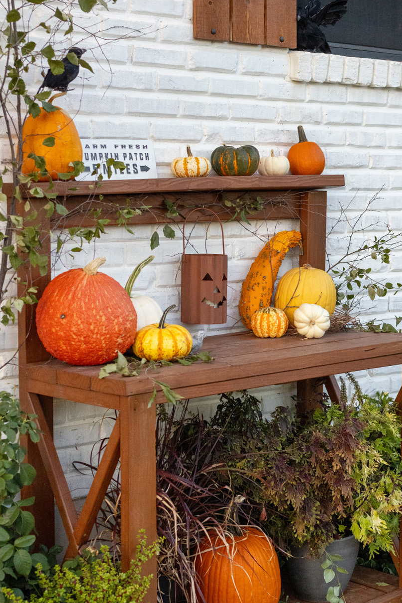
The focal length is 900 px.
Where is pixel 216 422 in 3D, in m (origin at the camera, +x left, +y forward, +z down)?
(-0.05, 3.02, 0.41)

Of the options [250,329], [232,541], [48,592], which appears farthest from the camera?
[250,329]

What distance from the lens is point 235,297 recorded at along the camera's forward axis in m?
3.21

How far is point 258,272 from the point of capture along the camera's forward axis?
3151 millimetres

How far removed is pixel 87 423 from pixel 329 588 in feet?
3.06

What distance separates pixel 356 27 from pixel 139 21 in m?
1.22

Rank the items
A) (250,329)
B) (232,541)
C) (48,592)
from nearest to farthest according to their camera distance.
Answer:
(48,592)
(232,541)
(250,329)

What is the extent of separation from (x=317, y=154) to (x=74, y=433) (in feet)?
4.29

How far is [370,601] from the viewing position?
2904mm

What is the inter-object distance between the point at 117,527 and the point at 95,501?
0.23 metres

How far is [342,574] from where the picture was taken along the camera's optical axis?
291 cm

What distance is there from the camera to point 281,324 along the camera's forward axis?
300 centimetres

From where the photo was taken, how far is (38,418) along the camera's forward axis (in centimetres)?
257

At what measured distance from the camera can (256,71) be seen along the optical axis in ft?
10.5

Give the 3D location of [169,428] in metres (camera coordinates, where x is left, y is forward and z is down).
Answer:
(0.10, 2.83, 0.40)

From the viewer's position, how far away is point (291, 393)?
3.44 metres

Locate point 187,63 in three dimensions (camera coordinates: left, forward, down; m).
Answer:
(0.04, 3.00, -0.80)

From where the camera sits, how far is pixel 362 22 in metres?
3.73

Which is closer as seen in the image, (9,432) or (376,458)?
(9,432)

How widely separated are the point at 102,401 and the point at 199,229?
3.10 ft

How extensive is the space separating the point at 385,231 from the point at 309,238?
53 cm

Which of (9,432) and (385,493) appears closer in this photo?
(9,432)

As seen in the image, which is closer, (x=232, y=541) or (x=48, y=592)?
(x=48, y=592)
